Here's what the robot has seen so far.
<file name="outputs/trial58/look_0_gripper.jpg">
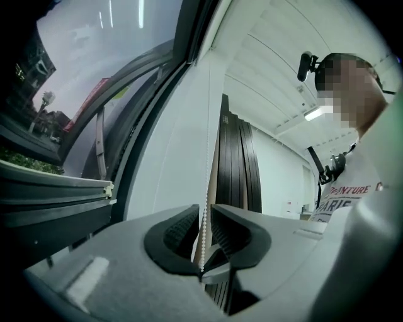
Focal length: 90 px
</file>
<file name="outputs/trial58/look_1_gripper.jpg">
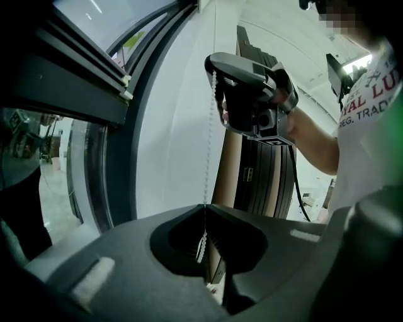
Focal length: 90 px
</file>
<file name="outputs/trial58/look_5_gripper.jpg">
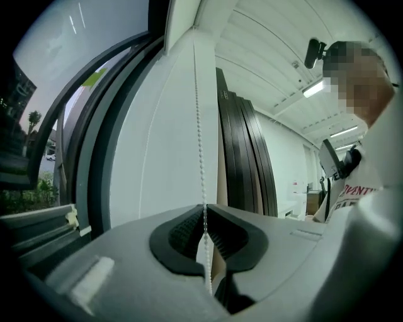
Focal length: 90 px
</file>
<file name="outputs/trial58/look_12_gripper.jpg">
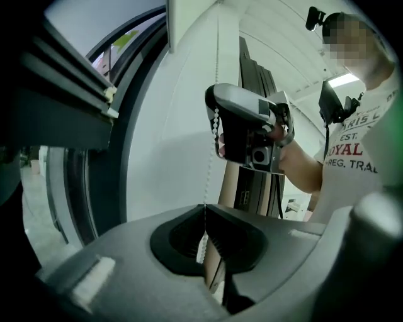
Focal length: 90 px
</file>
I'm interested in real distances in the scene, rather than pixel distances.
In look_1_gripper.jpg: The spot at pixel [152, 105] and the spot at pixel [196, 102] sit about 13 cm from each other.
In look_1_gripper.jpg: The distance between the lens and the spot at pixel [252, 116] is 15 cm.
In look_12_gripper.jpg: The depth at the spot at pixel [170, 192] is 22 cm.
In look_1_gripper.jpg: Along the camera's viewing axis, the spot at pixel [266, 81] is 9 cm out.
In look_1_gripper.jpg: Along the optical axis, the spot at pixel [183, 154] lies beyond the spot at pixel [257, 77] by 17 cm.
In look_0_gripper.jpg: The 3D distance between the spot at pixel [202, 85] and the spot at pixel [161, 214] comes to 62 cm.
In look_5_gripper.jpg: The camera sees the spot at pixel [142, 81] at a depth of 21 cm.
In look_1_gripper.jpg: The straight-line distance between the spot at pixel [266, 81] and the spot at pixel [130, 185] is 38 cm.
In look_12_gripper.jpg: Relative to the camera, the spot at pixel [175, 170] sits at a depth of 22 cm.
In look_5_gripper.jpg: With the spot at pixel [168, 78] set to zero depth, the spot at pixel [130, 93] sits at -7 cm.
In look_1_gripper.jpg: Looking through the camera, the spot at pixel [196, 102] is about 25 cm away.
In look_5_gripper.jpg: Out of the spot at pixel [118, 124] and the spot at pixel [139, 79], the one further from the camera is the spot at pixel [139, 79].
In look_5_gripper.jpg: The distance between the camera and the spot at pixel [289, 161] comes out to 194 cm.
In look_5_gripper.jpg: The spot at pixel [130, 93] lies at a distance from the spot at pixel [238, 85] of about 194 cm.
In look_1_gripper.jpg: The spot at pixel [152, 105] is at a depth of 24 cm.
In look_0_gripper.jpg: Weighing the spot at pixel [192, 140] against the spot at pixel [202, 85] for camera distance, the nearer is the spot at pixel [192, 140].
